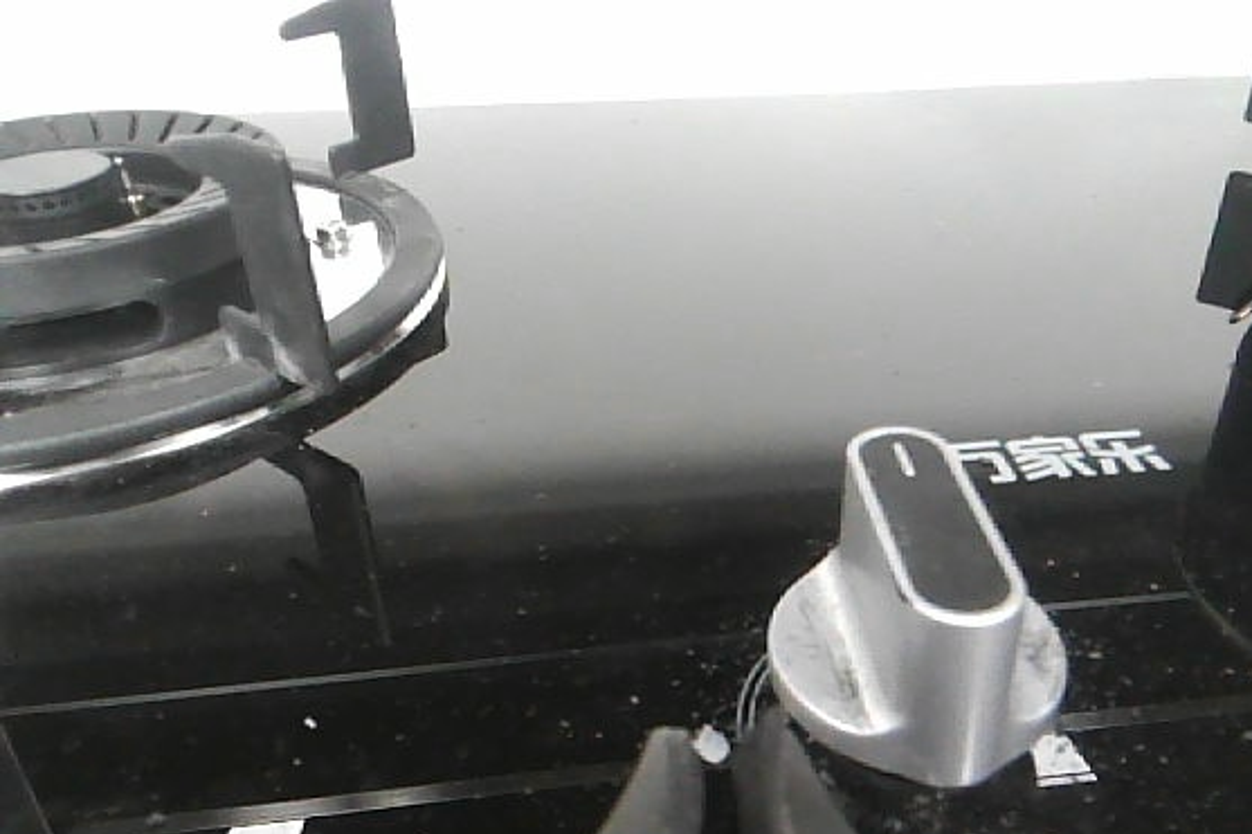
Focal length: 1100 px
The span of the silver control knob from edge to edge is 3.8 cm.
The image puts the silver control knob at a depth of 13.4 cm.
